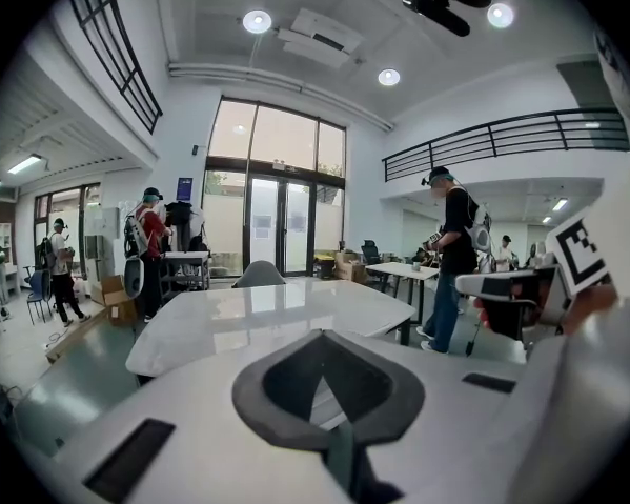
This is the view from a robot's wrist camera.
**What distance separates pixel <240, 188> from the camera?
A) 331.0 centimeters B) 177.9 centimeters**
A)

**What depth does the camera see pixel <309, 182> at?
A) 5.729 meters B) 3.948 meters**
B)

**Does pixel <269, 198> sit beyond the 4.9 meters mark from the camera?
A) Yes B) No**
B)

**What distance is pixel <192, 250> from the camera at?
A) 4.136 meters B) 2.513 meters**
B)

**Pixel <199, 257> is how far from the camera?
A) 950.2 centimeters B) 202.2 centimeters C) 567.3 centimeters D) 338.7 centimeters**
B)

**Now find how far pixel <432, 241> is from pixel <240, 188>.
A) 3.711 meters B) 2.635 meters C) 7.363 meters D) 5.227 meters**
A)

